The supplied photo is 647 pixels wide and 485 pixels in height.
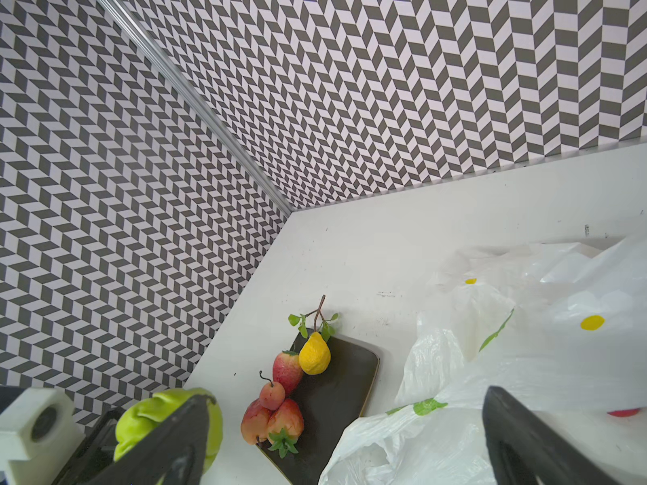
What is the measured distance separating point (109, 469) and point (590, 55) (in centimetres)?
59.3

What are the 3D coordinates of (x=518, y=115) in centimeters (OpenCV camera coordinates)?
(32.7, -20.0, 46.3)

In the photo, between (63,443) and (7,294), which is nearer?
(63,443)

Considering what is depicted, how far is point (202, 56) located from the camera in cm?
63.3

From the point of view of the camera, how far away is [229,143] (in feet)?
2.672

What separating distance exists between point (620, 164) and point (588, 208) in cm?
8.2

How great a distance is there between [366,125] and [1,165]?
2.297ft

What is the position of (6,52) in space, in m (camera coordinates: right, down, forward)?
(-0.594, -0.333, 0.505)

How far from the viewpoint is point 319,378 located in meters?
0.435

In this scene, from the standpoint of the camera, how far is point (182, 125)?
0.732 metres

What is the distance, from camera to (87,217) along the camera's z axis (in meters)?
0.587

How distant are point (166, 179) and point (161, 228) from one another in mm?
121

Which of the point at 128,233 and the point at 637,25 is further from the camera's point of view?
the point at 128,233

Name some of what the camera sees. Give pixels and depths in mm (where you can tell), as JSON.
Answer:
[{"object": "red-yellow fruit", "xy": [254, 423], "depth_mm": 396}, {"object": "strawberry", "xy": [287, 372], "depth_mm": 432}, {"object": "plate", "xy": [344, 378], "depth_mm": 409}, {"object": "small peach", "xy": [271, 394], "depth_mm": 409}, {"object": "leafy twig", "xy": [315, 314]}, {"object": "lemon", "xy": [314, 353], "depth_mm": 421}]

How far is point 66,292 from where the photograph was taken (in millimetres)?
560

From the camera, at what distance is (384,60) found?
1.587ft

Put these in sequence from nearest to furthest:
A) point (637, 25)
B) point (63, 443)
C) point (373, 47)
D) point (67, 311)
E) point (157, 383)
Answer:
point (63, 443) < point (637, 25) < point (373, 47) < point (67, 311) < point (157, 383)

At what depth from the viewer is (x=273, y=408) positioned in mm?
405
